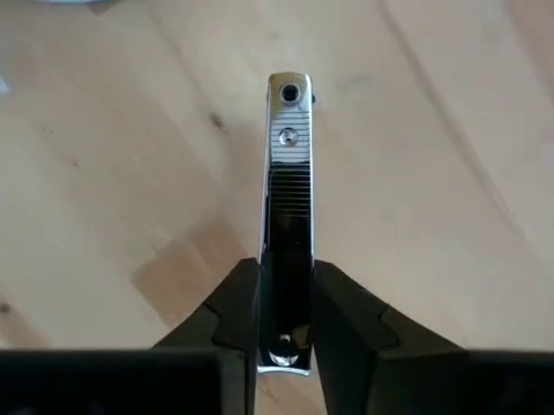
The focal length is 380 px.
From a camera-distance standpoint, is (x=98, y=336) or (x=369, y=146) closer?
(x=98, y=336)

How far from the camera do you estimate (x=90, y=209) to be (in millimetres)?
120

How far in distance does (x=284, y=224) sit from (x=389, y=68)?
0.082m

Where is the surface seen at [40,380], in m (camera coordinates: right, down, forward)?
(-0.023, 0.017, 0.034)

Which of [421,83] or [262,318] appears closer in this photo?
[262,318]

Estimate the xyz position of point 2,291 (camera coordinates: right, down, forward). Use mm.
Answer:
(-90, 27, 115)

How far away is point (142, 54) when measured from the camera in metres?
0.121

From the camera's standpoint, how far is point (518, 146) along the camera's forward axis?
0.161m

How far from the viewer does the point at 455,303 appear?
15.9 cm

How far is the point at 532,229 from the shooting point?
0.543ft

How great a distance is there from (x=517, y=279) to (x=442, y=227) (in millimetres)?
43

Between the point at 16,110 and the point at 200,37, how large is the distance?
6.4 centimetres

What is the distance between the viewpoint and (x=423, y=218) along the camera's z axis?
15.2cm

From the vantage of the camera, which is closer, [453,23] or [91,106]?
[91,106]

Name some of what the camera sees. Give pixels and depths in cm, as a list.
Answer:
- thin silvery nail clipper (290, 173): 10.3 cm

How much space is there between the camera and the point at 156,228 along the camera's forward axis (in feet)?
0.414

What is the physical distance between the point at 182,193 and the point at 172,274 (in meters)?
0.029

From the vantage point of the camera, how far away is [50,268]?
4.66 inches
